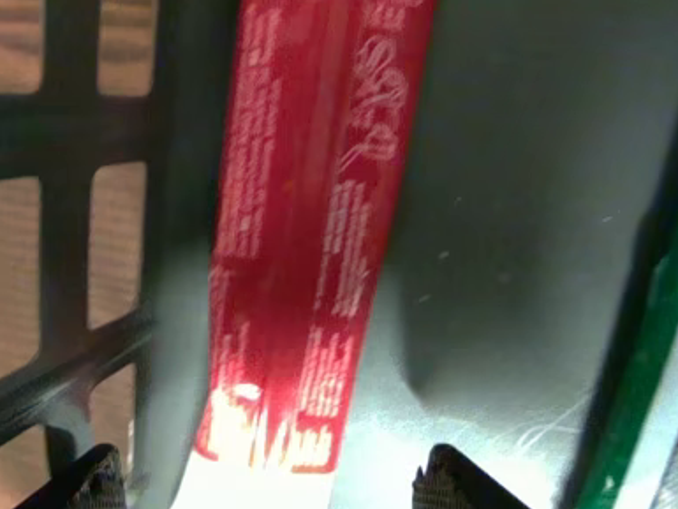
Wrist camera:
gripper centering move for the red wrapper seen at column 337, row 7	Right 12 mm, then up 70 mm
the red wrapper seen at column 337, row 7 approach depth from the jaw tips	31 mm
